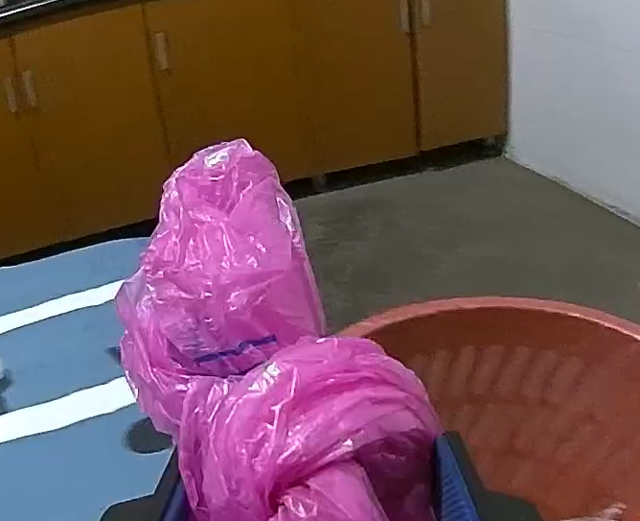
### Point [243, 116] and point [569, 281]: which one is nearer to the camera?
point [569, 281]

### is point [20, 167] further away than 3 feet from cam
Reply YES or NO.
YES

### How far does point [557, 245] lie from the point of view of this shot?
around 4.8 feet

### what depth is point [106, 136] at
around 5.1 feet

